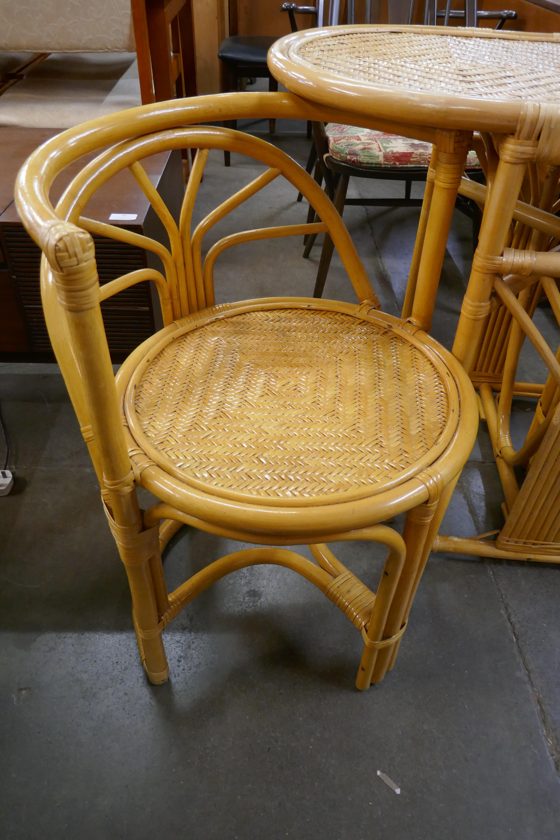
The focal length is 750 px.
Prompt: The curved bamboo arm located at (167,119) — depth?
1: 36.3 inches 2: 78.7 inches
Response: 1

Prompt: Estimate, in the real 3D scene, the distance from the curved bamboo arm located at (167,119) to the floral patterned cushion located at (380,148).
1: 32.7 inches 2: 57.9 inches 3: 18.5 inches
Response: 1

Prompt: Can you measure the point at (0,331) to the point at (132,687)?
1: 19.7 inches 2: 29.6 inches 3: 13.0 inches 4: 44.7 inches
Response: 2

